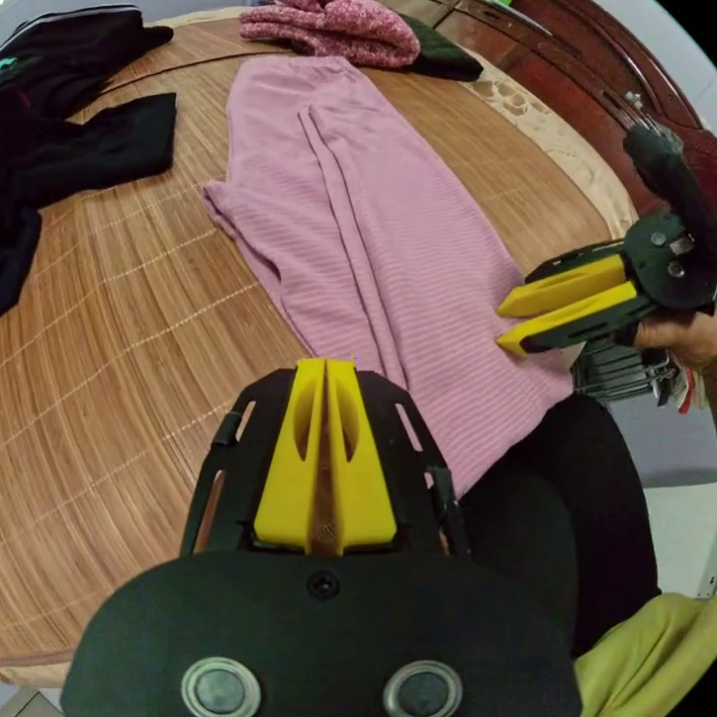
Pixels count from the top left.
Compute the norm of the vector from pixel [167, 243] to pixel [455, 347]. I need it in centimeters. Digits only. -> 31.4
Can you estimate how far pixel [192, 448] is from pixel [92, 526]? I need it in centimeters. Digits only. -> 13.0
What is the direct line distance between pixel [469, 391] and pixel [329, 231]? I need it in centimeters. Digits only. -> 21.1
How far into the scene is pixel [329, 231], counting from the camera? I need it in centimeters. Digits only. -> 27.5
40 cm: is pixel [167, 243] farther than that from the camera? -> no
